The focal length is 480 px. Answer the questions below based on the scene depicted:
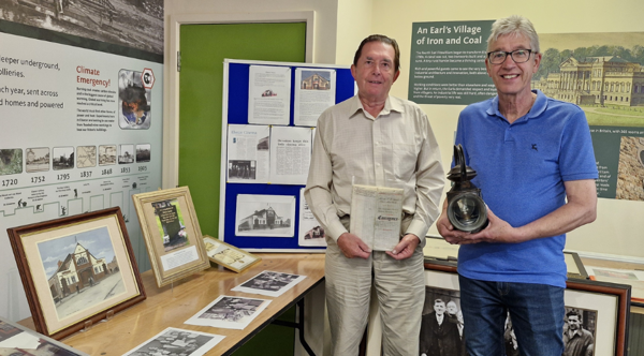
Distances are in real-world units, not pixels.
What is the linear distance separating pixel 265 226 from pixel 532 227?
1443 millimetres

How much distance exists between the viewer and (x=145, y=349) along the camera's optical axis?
146 centimetres

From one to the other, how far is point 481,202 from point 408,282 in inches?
25.3

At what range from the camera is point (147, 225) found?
1.96 m

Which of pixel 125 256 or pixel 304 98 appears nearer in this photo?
pixel 125 256

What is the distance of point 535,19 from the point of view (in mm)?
3111

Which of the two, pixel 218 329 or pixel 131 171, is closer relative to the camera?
pixel 218 329

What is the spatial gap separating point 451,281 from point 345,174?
796 millimetres

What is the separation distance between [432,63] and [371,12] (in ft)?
1.87

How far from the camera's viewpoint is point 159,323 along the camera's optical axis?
5.47 feet

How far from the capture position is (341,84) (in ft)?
8.23

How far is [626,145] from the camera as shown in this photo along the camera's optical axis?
2.97 meters

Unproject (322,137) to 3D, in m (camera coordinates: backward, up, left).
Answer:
(-2.09, 0.18, 0.00)

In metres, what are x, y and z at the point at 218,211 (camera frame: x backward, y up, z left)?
(-2.69, -0.19, 0.58)

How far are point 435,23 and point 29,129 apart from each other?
2.56 meters

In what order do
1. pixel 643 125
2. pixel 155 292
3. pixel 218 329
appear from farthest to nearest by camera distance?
pixel 643 125, pixel 155 292, pixel 218 329

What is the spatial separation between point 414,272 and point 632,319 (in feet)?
5.49

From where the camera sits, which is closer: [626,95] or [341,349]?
[341,349]

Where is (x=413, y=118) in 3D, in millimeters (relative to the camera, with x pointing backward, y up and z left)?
(-2051, 256, -395)

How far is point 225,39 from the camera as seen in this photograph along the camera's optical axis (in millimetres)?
2646

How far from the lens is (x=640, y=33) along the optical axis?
9.61ft

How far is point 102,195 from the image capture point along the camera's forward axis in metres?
2.27

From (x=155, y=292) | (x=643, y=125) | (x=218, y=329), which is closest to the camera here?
(x=218, y=329)
